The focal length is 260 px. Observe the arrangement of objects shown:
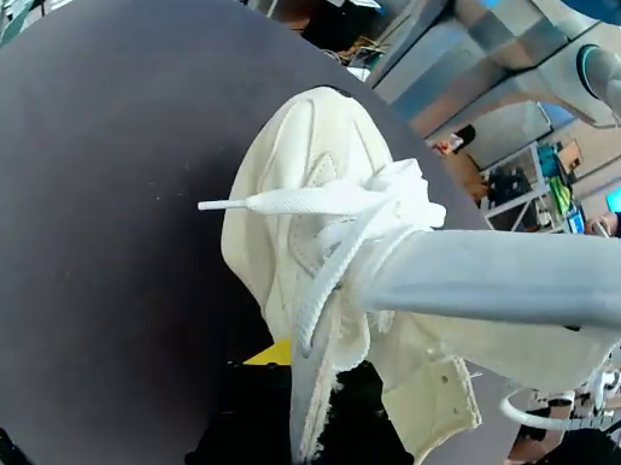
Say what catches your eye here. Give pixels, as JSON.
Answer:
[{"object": "white shoe", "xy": [316, 209]}, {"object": "laces", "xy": [280, 201]}]

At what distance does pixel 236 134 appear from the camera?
10.18 inches

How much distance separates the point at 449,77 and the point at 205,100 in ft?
1.914

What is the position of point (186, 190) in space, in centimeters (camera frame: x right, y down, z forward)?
(-11.6, -4.0, 21.7)

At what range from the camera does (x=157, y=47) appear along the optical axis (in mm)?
251

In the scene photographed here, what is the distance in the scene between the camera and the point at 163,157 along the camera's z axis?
216 mm

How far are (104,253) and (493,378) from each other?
0.601 meters

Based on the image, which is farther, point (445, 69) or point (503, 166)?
point (503, 166)

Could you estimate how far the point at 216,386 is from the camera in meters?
0.175

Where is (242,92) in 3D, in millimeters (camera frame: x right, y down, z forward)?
(-84, -180, 282)

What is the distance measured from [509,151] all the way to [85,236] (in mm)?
2831

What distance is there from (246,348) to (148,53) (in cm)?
40.3

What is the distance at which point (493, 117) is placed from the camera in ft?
5.699

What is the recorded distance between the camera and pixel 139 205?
193 mm

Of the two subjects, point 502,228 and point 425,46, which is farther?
point 502,228

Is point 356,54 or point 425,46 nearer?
point 425,46

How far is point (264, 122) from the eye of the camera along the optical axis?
280 mm

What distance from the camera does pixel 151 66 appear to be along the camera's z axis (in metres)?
0.239
